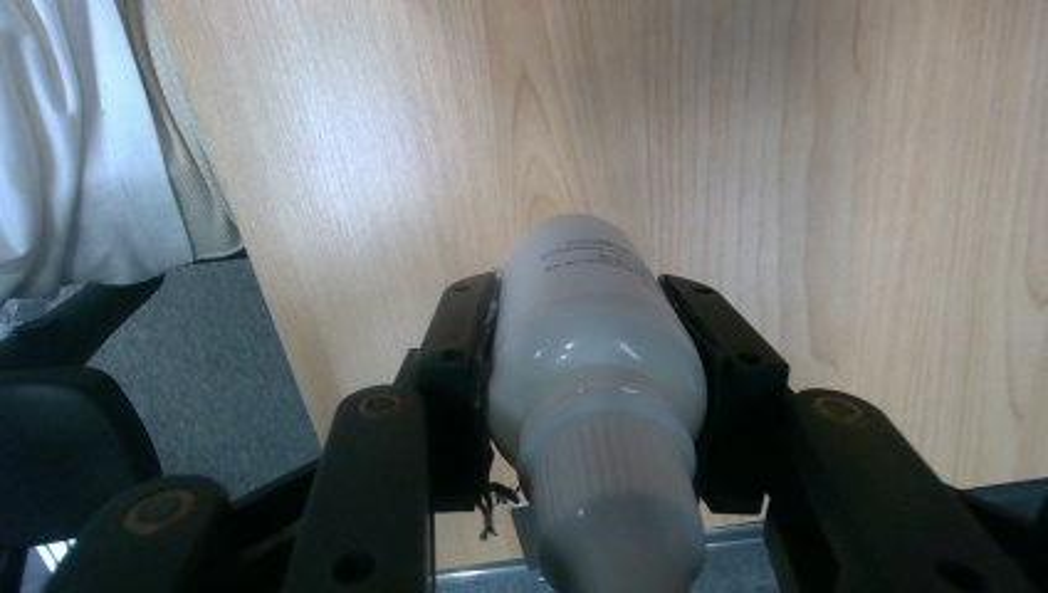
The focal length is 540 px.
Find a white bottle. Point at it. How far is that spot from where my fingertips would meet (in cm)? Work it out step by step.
Where the fingertips would meet: at (565, 327), depth ≈ 11.2 cm
White bottle: at (599, 379), depth ≈ 7.1 cm
Forward = object depth - fingertip depth = 7.1 - 11.2 = -4.1 cm
Right of the fingertips ≈ 0.1 cm
Down from the fingertips ≈ 0.4 cm
Straight-line distance = sqrt(forward^2 + right^2 + down^2) = sqrt((-4.1)^2 + 0.1^2 + 0.4^2) = 4.1 cm
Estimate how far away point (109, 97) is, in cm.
22.5
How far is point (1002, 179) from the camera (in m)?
0.226
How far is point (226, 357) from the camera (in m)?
0.906
